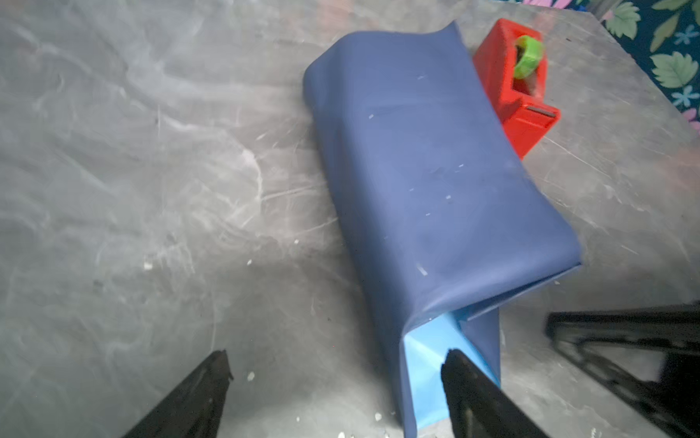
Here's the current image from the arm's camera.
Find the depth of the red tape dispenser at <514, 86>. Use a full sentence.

The scene depth at the red tape dispenser at <514, 86> is 30.3 cm.

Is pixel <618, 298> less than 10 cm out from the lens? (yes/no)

No.

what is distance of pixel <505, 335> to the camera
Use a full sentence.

From the viewpoint of this photo, pixel <505, 335> is 23.1 cm away.

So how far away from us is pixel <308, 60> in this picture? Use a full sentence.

Measured from the camera, pixel <308, 60> is 31.2 cm away.

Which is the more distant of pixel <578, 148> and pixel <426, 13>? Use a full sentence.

Of pixel <578, 148> and pixel <426, 13>, the more remote from the camera is pixel <426, 13>.

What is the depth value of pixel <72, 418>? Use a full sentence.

The photo places pixel <72, 418> at a depth of 14.4 cm.

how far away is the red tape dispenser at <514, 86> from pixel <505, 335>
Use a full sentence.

The actual distance between pixel <505, 335> and the red tape dispenser at <514, 86> is close to 25.2 cm.

